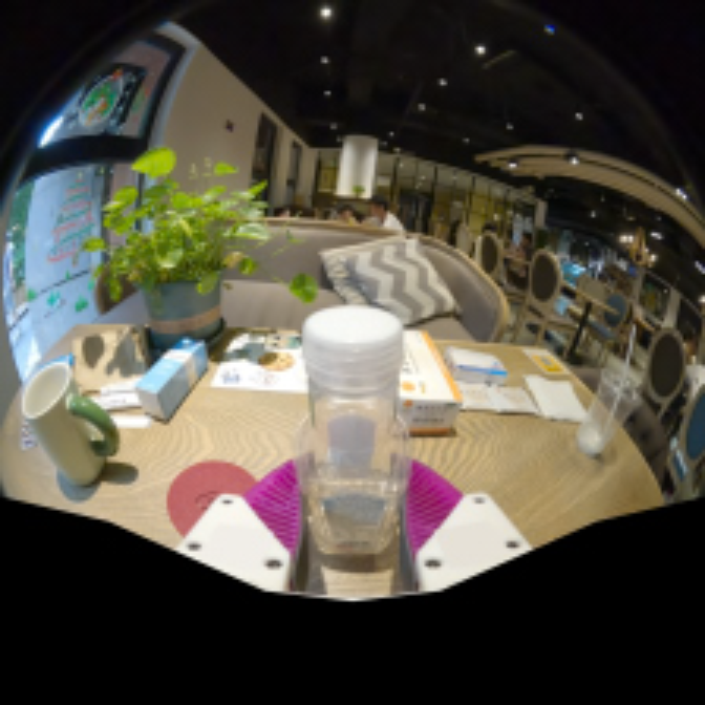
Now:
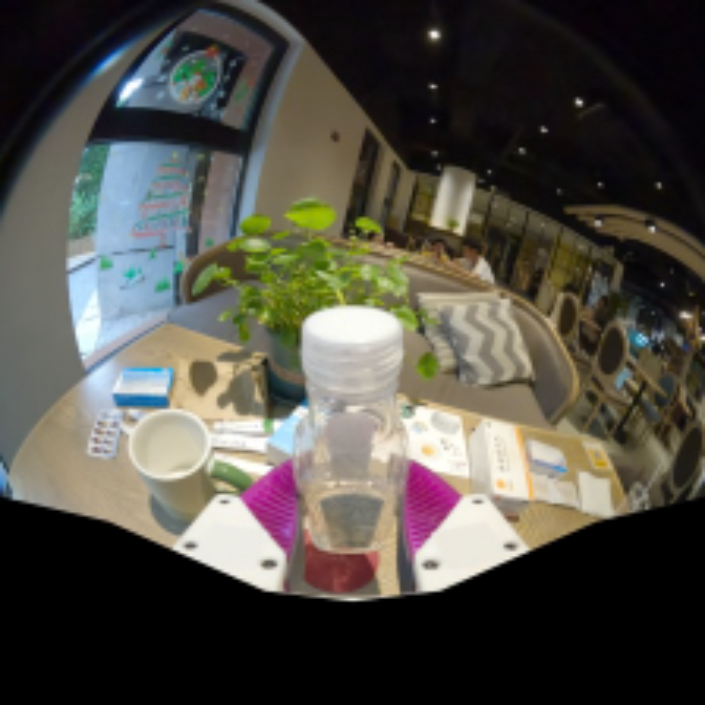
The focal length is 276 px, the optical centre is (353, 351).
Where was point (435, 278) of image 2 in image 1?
[336, 233]
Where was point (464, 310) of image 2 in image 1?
[368, 255]
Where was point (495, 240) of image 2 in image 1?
[407, 201]
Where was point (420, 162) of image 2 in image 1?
[320, 138]
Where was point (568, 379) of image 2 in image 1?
[495, 301]
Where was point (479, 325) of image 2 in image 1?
[387, 267]
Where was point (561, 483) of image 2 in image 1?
[505, 389]
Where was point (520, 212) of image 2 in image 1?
[428, 168]
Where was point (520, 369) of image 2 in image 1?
[442, 303]
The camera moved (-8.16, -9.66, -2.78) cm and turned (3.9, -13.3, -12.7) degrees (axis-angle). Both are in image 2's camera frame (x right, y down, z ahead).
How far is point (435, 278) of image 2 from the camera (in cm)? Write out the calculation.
Same point in image 1: (336, 233)
Lens distortion: too large to triangulate
Estimated depth ≈ 130.7 cm
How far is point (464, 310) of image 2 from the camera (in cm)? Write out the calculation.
Same point in image 1: (368, 255)
Lens distortion: too large to triangulate
Estimated depth ≈ 113.9 cm
